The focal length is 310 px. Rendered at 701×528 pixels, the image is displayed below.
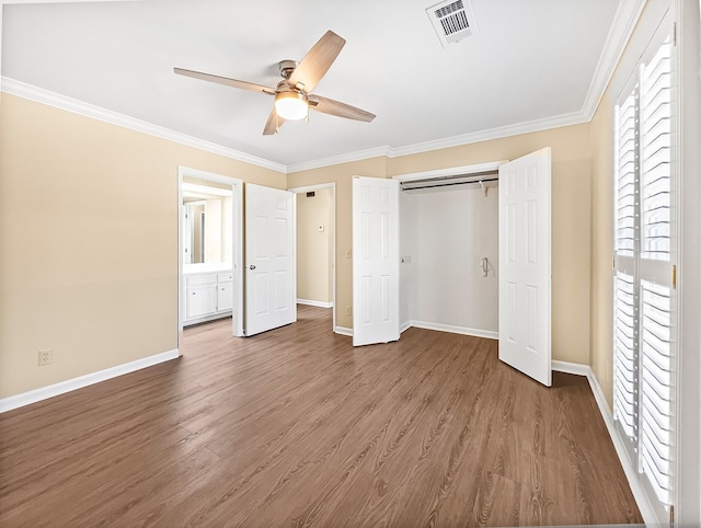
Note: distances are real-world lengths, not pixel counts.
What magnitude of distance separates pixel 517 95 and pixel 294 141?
243cm

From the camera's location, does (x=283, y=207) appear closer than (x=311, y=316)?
Yes

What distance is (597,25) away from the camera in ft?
5.97

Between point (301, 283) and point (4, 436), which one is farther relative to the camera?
point (301, 283)

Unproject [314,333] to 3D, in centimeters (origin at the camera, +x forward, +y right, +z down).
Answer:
(448, -52, 102)

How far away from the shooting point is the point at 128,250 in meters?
3.12

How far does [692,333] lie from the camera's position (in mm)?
1023

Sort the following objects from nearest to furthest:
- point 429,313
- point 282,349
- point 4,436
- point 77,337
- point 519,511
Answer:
point 519,511, point 4,436, point 77,337, point 282,349, point 429,313

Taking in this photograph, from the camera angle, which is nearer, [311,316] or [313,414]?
[313,414]

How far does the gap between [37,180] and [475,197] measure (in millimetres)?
4678

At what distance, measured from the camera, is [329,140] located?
3.77 m

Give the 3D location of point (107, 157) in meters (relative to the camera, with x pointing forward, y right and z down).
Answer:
(2.96, -2.35, -1.04)

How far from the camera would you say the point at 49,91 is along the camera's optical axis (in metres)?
2.53

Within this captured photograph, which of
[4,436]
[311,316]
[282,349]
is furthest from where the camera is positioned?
[311,316]

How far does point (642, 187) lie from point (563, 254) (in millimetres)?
1842

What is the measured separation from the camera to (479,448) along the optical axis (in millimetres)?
1920

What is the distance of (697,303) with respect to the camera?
3.28 feet

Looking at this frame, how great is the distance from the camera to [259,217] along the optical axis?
439cm

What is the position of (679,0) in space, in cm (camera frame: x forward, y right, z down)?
(108, 116, -93)

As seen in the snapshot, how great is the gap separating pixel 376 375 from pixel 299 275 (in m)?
4.19

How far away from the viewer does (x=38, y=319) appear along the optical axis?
255 centimetres

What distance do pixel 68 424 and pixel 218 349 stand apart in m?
1.65

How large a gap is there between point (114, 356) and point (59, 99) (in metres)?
2.36
